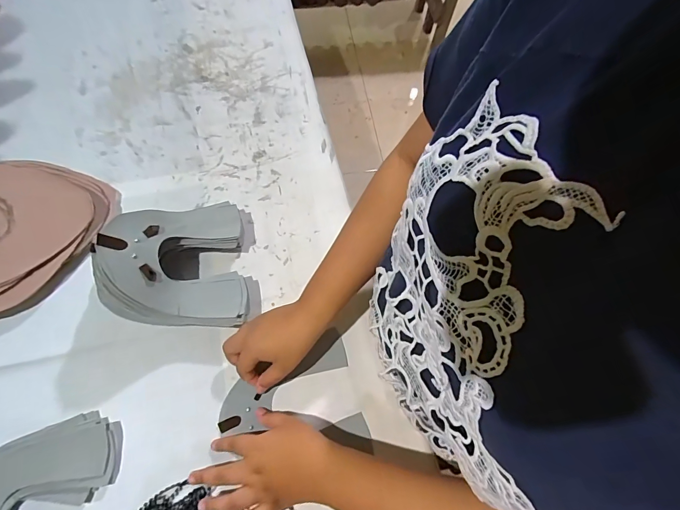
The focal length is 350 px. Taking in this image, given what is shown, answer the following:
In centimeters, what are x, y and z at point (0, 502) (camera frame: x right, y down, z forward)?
(-34.6, 25.2, 35.4)

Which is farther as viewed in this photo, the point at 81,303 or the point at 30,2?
the point at 30,2

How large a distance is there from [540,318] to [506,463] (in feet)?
0.26

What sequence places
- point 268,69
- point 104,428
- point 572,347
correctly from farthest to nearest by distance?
point 268,69 > point 104,428 > point 572,347

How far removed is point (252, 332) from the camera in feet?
1.30

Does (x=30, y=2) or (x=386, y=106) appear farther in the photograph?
(x=386, y=106)

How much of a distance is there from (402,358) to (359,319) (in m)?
0.17

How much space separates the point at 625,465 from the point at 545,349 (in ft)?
0.16

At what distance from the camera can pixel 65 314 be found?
1.454 ft

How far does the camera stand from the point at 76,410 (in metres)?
0.40

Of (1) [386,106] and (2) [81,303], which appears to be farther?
(1) [386,106]

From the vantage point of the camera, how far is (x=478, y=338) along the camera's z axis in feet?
0.62

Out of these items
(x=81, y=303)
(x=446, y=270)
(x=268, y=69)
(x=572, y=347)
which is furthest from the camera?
(x=268, y=69)

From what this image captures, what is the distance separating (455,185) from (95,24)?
2.766ft

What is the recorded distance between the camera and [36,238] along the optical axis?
444 millimetres

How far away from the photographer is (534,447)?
164 millimetres

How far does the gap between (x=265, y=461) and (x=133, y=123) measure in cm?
56.1

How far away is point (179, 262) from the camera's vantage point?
484 millimetres

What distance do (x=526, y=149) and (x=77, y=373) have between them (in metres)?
0.51

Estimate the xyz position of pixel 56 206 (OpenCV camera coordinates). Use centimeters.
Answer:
(-37.8, -6.5, 46.4)

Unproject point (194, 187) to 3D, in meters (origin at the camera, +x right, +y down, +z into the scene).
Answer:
(-0.224, -0.104, 0.538)

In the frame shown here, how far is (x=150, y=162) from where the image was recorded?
1.818ft

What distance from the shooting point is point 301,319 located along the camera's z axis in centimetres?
38.6
